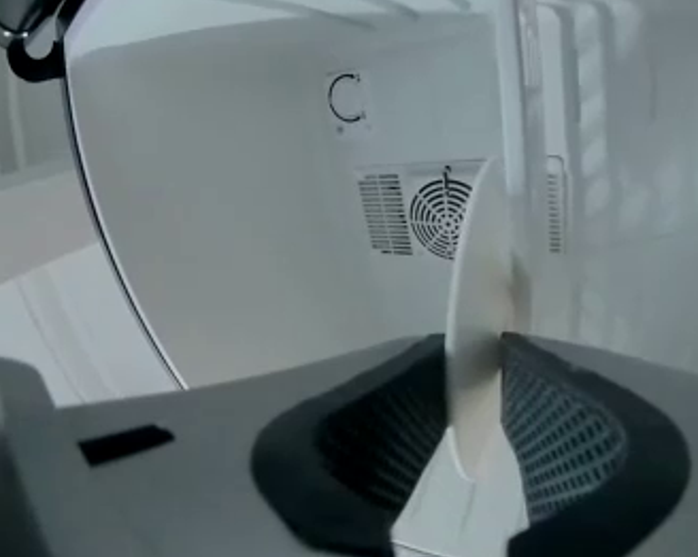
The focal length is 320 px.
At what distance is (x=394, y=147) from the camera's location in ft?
0.89

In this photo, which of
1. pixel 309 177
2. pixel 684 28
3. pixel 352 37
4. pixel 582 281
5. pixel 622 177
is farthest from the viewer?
pixel 309 177

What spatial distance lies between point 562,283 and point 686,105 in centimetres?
18.7

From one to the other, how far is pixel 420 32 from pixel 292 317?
0.27 m

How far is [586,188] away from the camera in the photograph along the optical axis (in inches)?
7.68

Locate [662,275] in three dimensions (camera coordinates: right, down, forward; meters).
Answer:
(0.259, 0.016, 0.192)

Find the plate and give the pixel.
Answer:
(479, 262)

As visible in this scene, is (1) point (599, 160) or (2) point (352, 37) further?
(2) point (352, 37)

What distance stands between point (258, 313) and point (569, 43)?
0.33 meters

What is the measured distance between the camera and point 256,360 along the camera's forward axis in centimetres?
29.8

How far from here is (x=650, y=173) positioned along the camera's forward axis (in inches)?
6.22

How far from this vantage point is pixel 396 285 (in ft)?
1.18

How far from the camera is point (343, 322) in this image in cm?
37.7

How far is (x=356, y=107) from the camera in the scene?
27.1 cm

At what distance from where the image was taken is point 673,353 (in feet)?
0.72

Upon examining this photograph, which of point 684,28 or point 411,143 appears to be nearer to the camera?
point 684,28

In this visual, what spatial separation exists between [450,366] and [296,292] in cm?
23.1

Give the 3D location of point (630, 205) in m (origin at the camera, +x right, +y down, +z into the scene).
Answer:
(0.214, -0.046, 0.180)
